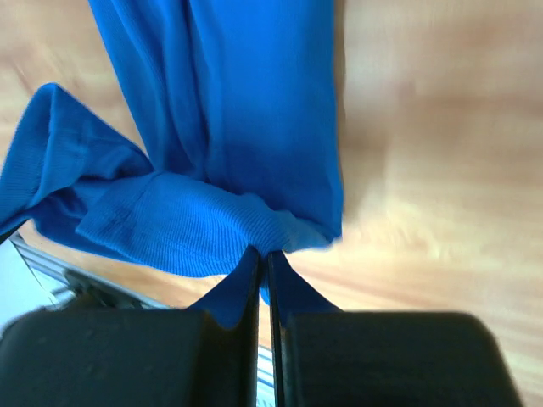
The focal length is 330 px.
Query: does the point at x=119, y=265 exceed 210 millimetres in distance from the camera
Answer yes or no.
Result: yes
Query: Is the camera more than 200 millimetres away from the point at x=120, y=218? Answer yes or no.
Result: no
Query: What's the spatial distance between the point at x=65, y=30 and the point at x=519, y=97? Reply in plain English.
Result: The estimated distance from the point at x=519, y=97 to the point at x=65, y=30 is 307 millimetres.
